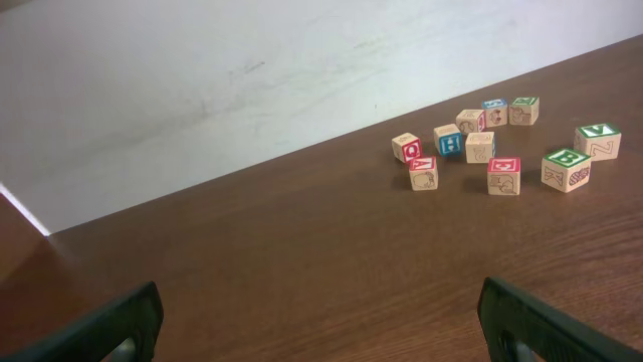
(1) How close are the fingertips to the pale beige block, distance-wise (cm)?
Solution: around 37.5 cm
